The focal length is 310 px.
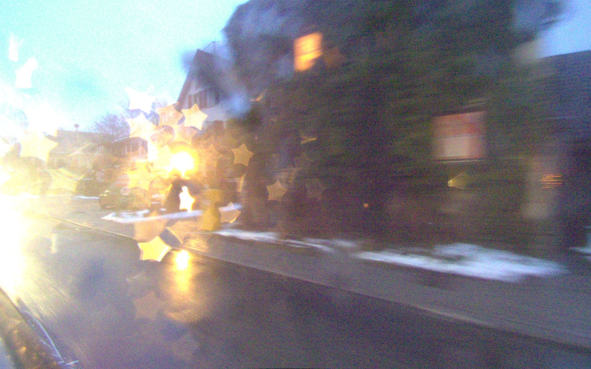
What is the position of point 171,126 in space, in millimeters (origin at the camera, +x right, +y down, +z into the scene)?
(-11350, -5286, 29222)

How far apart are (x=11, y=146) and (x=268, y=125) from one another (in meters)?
64.9

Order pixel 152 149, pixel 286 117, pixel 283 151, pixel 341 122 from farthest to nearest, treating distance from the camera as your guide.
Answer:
pixel 152 149 → pixel 283 151 → pixel 286 117 → pixel 341 122

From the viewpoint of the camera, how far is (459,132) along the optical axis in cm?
640

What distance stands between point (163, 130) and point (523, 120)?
98.8 feet

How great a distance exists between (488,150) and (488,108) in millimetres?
804

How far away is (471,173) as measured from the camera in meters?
6.18

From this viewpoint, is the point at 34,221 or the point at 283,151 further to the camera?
the point at 34,221

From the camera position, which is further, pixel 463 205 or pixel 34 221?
pixel 34 221

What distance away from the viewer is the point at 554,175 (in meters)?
5.50

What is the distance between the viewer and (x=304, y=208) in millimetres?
7492

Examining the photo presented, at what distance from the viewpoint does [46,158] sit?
202 feet

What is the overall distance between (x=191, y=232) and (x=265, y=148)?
11.9ft

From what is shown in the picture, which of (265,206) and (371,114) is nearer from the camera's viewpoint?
(371,114)

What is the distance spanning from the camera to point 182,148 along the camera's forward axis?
82.5ft

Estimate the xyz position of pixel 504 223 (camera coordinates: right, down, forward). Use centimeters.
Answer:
(404, 73, 582)

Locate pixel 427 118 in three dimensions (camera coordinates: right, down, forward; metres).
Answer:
(2.77, -1.28, 6.22)

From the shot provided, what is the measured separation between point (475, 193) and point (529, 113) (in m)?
1.70

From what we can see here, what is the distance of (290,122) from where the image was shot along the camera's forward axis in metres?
8.06

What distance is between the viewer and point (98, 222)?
45.1 ft

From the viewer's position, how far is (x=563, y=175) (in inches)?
217

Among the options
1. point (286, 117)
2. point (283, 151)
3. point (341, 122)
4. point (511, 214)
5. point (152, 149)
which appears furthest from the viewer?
point (152, 149)

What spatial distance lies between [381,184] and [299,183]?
97.8 inches
